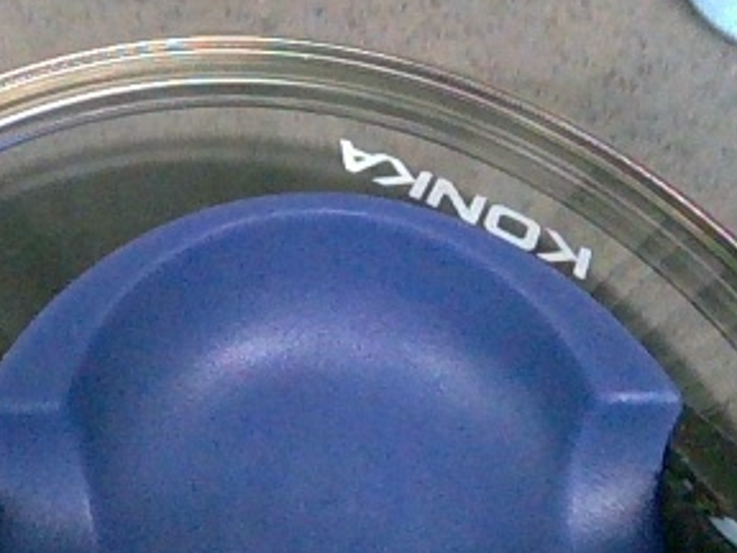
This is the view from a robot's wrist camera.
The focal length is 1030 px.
Query: Judge whether the spot at pixel (459, 359) lies more than 2 inches away from the camera.
Result: yep
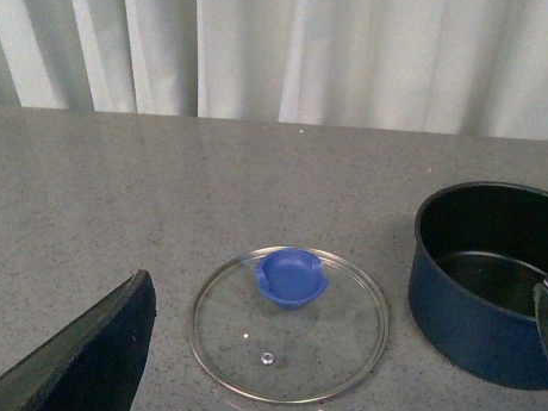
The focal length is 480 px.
Query: Judge whether the spot at pixel (329, 384) lies more than 35 inches away from the camera.
Result: nope
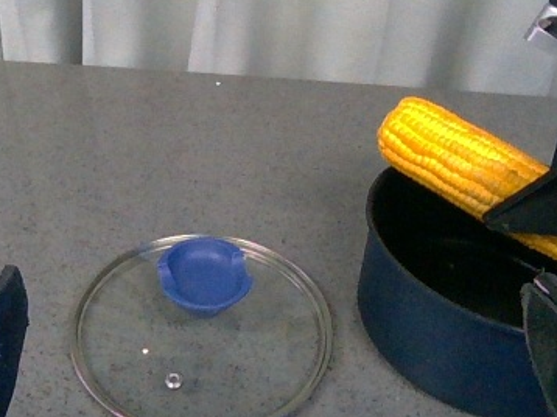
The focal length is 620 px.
Query: Judge whether the spot at pixel (193, 89) lies more than 60 inches away from the camera.
Result: nope
